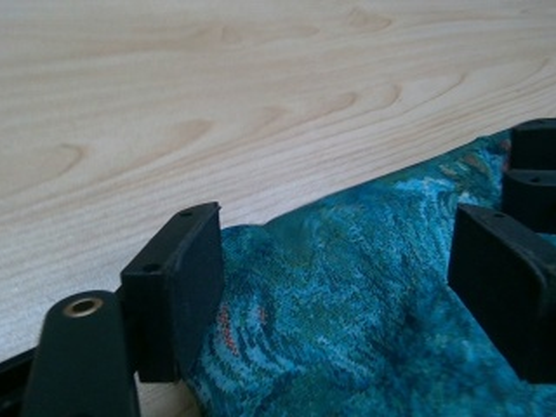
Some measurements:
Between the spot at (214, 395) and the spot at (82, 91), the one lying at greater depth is the spot at (82, 91).
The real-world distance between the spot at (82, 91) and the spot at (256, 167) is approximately 7.8 centimetres.
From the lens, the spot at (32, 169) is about 13.4 centimetres away.
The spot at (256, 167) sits 15.8 centimetres from the camera.
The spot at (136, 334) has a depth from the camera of 6.9 centimetres.
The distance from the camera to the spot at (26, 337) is 10.6 centimetres.
